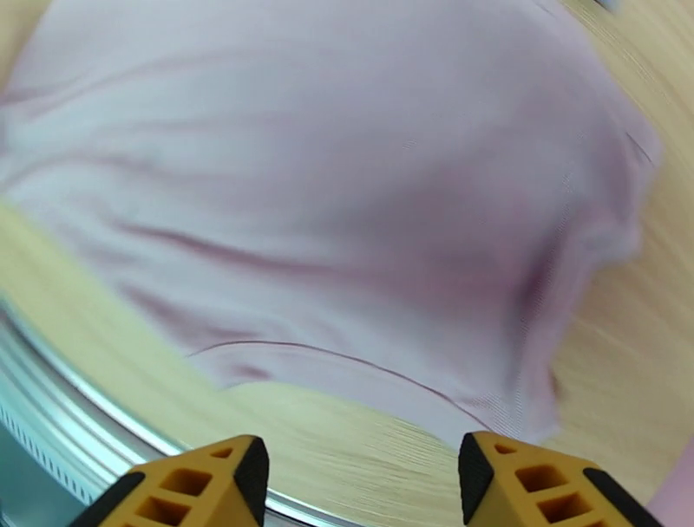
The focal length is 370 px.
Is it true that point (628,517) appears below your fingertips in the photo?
Yes.
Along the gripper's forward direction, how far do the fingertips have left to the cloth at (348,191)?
About 13cm along the axis.
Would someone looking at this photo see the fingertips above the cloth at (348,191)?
No.
